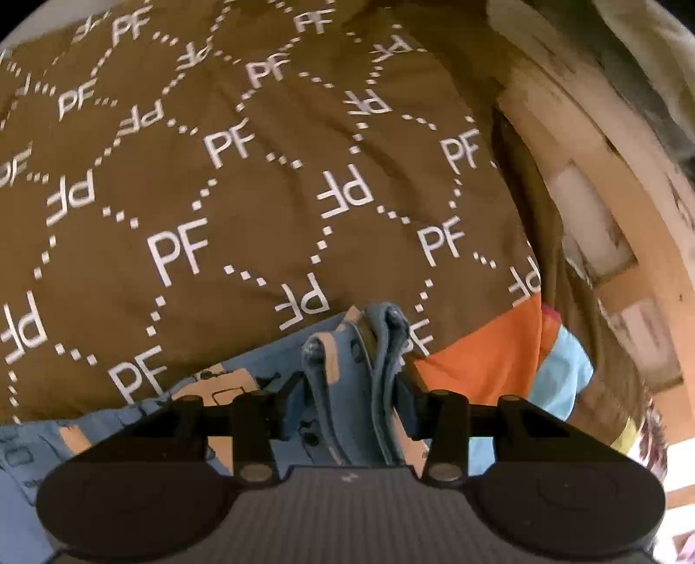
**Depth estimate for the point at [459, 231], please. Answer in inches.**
~7.8 in

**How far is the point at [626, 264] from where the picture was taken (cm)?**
~28.6 cm

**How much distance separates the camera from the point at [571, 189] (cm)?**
~30.4 cm

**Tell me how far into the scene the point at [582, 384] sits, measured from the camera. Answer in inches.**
~7.8 in

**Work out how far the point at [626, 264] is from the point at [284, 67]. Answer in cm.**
~41.6 cm

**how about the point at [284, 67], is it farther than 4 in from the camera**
yes

